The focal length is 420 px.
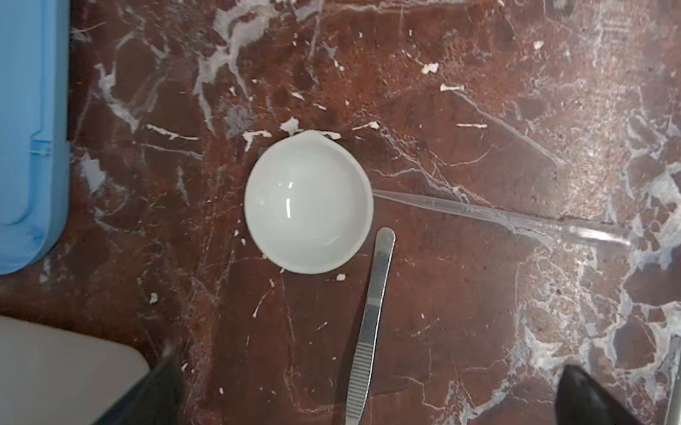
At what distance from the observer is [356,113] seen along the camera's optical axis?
22.7 centimetres

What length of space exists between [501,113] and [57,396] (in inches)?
9.80

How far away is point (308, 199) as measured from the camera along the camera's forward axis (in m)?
0.226

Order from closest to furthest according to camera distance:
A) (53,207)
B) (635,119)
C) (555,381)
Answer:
(635,119) → (555,381) → (53,207)

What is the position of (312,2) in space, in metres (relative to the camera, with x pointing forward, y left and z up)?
(0.220, 0.015, 0.107)

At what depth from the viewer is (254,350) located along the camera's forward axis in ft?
0.865

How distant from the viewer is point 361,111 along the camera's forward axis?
226mm

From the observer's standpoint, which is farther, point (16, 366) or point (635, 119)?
point (16, 366)

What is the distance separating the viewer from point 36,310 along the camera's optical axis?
286 mm

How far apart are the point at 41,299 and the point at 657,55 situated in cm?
37.2

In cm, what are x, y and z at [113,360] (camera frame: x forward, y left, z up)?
(25.6, 12.4, -7.4)

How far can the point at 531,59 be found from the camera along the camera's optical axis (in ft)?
0.671

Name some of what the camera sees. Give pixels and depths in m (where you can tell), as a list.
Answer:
- clear pipette (485, 217)
- small white dish (308, 204): 0.226 m
- metal tweezers (367, 347): 0.249 m

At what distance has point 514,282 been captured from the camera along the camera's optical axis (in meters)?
0.228

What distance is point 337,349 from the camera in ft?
0.833

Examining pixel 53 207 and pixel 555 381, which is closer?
pixel 555 381

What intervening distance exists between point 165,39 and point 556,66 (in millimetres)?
214

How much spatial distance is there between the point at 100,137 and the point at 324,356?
17.7 centimetres
